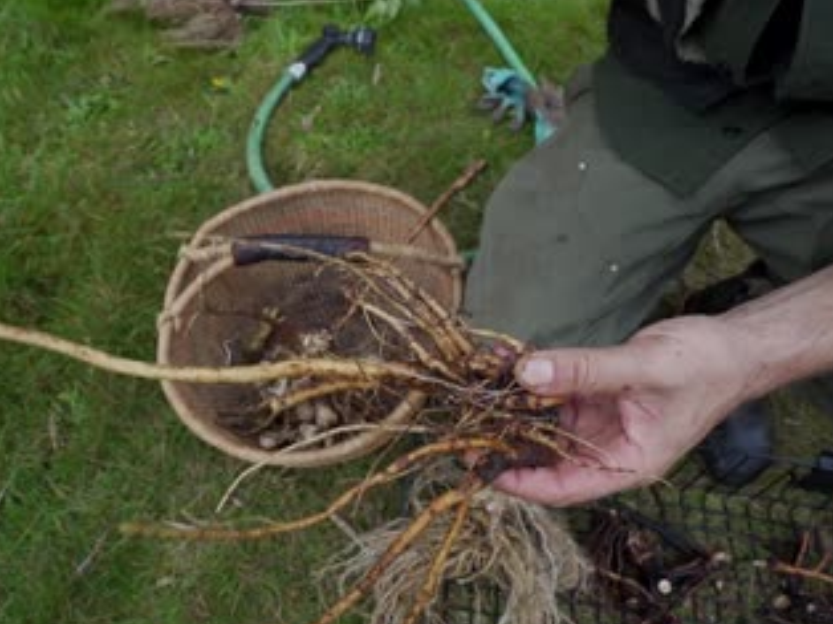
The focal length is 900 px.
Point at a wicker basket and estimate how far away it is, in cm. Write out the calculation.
Position in the image: (290, 288)
Endpoints: (168, 399), (409, 197)
Span in the image = √((409 - 168)² + (399 - 197)²) = 314 px
True span ≈ 28.0 cm
Distance from the camera = focal length · true span / span in the image = 900 · 28.0 / 314 = 80.3 cm
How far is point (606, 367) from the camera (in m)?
0.485
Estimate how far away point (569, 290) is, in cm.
72.0
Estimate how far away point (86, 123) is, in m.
0.963
